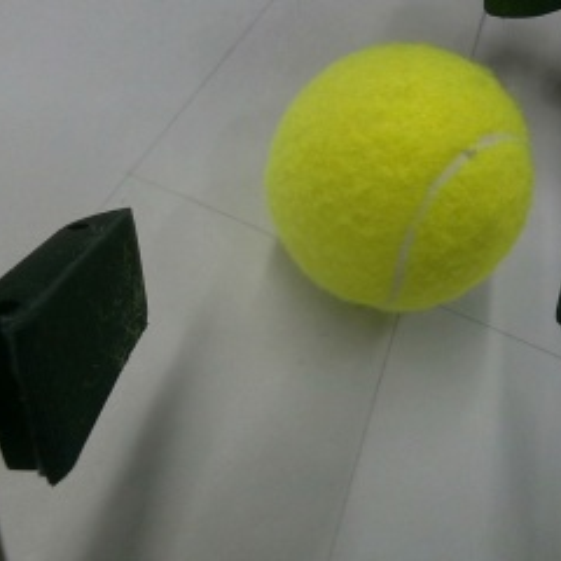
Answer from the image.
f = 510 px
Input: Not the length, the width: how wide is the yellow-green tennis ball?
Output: 60mm.
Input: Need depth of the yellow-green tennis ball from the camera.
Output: 101mm.
